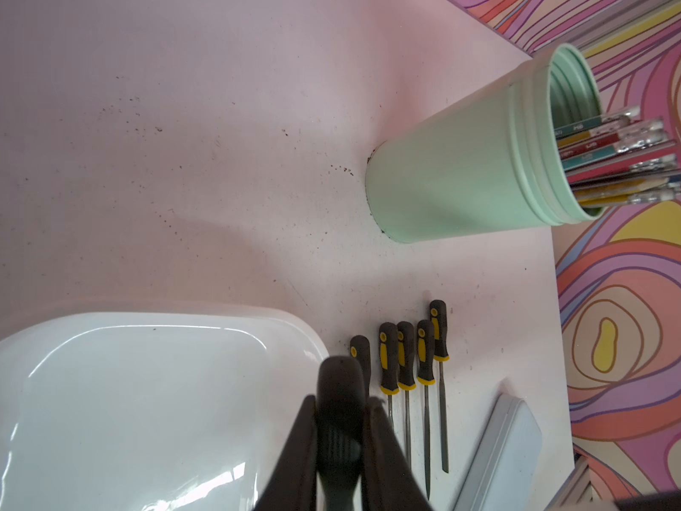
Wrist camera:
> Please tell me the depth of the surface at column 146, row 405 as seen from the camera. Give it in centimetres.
17 centimetres
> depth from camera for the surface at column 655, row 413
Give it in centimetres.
47 centimetres
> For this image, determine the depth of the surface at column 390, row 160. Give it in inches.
10 inches
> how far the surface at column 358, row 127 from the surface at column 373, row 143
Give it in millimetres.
22 millimetres
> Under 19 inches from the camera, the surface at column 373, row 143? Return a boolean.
True
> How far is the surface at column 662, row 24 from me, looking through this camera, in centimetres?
44 centimetres
